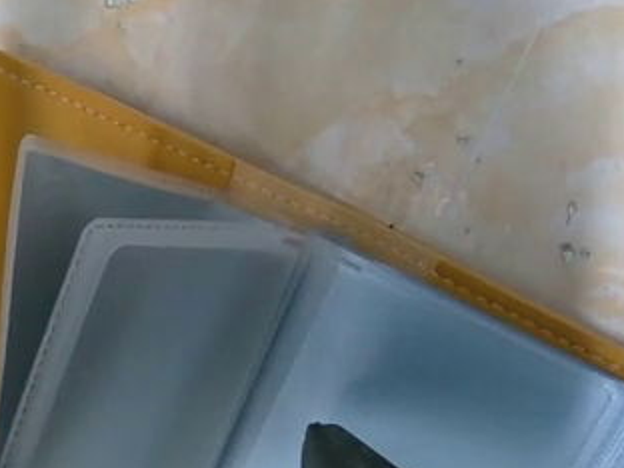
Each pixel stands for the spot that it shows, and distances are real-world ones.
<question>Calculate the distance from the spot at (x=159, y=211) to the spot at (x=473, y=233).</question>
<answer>Estimated: 5.8 centimetres.</answer>
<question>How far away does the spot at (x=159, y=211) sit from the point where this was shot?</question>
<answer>Looks like 14.4 centimetres.</answer>
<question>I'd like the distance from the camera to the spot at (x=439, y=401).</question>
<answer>16.1 centimetres, roughly.</answer>
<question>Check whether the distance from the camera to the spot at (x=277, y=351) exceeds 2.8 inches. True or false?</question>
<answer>true</answer>
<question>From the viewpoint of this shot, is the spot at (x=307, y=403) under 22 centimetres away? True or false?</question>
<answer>true</answer>
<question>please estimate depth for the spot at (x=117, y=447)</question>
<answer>Roughly 14.0 centimetres.</answer>
